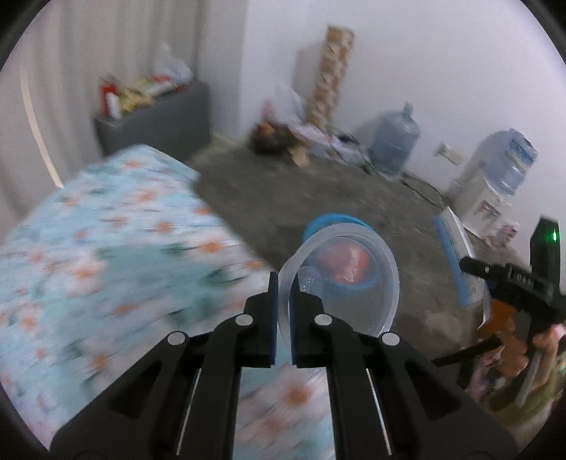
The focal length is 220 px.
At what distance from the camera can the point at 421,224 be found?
3.381ft

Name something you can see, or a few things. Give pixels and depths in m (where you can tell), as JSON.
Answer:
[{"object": "blue trash basket", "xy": [330, 220]}, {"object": "water dispenser", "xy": [495, 184]}, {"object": "clear plastic cup", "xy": [350, 283]}, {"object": "floral cloth", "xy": [105, 268], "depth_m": 0.180}, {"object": "grey cabinet", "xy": [155, 120], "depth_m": 0.726}, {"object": "water jug", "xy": [396, 145]}]

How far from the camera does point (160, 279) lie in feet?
0.643

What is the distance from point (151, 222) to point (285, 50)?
136.3cm

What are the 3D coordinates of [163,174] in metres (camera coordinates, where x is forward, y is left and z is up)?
(0.299, 0.191, 0.081)

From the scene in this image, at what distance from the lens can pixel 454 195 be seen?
1225 millimetres

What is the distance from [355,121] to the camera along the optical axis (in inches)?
51.42

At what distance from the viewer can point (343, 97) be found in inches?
48.35

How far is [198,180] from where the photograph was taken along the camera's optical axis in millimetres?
993

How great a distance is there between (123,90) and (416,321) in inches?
63.21

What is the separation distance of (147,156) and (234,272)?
285 millimetres

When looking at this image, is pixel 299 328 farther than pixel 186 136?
No

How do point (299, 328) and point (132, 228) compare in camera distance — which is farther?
point (132, 228)

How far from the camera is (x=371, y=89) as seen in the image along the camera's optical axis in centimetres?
109.6

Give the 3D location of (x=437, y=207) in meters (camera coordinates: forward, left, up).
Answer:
(1.159, -0.990, 0.121)

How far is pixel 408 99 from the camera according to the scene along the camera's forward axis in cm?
101.3

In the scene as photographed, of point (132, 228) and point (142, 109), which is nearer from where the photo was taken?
point (132, 228)

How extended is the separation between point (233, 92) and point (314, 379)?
125.4 centimetres
